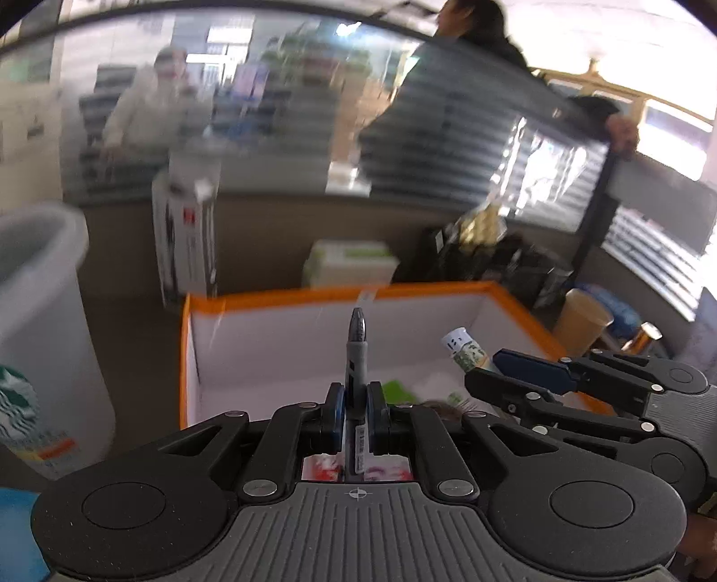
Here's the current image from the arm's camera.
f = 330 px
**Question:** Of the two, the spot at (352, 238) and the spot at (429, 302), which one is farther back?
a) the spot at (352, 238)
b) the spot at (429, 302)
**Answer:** a) the spot at (352, 238)

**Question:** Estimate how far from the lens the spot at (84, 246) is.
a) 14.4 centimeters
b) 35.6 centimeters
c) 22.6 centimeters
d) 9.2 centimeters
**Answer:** a) 14.4 centimeters

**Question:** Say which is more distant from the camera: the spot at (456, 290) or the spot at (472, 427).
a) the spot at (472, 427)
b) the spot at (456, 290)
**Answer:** b) the spot at (456, 290)

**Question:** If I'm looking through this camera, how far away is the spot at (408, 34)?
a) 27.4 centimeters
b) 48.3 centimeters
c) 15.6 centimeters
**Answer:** a) 27.4 centimeters

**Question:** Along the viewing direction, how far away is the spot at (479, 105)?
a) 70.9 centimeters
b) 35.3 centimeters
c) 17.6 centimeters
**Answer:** b) 35.3 centimeters

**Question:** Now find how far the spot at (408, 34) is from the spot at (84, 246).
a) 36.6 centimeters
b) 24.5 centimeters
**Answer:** a) 36.6 centimeters

